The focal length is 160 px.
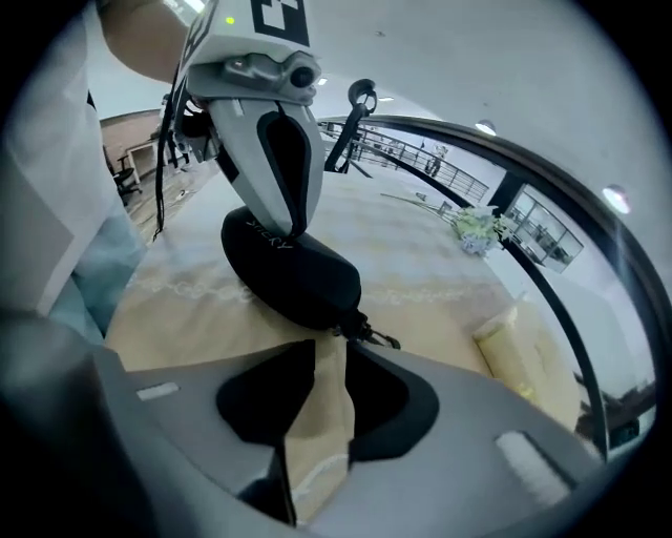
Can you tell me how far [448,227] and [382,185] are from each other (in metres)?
0.239

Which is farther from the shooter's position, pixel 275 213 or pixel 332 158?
pixel 332 158

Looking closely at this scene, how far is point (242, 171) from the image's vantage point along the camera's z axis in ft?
0.243

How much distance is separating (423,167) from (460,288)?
17.938 ft

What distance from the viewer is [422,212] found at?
37.4 centimetres

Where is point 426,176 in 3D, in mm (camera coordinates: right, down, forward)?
(378, -368, 557)

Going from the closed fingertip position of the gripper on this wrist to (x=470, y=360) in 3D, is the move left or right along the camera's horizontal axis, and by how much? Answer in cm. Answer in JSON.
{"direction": "right", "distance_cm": 15.1}

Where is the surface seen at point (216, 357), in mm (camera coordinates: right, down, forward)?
(-88, 69, 92)

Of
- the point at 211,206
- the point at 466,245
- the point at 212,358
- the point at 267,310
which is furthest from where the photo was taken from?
the point at 466,245

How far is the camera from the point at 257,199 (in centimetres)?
8.6

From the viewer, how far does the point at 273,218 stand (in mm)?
96

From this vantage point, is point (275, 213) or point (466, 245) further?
point (466, 245)

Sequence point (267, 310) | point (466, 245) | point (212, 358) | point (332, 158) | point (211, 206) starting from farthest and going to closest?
point (332, 158) → point (466, 245) → point (211, 206) → point (267, 310) → point (212, 358)

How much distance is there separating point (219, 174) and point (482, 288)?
24.23 inches

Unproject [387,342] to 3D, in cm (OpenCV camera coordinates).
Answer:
(4.6, 6.8, 12.8)

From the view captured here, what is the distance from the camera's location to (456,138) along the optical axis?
0.373m

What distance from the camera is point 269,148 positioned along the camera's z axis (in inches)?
3.12

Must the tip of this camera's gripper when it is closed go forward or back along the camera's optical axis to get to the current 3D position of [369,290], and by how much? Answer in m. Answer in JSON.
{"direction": "forward", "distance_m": 0.059}

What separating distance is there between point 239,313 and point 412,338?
6.18 inches

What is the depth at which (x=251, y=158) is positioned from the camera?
7.4 cm

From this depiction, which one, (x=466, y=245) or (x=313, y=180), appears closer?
(x=313, y=180)

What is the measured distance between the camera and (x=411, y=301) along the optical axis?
0.167 m

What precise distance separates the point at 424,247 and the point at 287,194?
0.798 feet

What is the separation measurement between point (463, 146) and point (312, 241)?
619 millimetres

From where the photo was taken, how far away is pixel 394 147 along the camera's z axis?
11.577 ft

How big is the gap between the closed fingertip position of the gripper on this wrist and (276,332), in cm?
4.2

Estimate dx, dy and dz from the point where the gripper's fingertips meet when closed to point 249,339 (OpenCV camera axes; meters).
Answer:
(-0.060, 0.005, 0.002)
